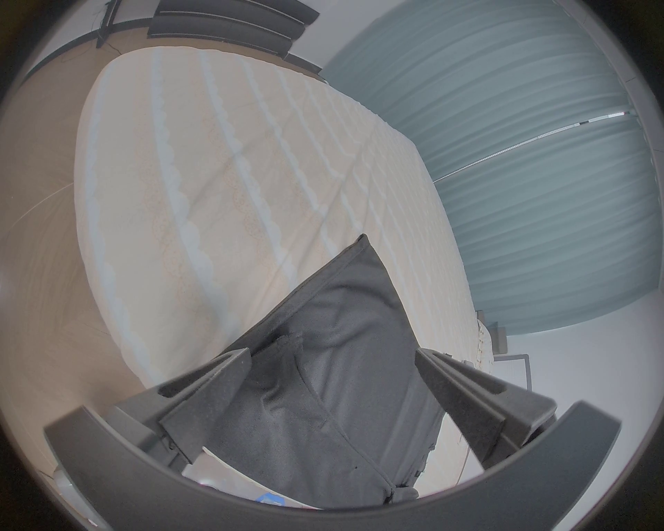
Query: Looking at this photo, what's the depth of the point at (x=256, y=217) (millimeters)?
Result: 170
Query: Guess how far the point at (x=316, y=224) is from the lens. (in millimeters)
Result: 224
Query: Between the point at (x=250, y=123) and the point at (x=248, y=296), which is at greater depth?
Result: point at (x=250, y=123)
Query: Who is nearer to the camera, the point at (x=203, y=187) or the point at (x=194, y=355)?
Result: point at (x=194, y=355)
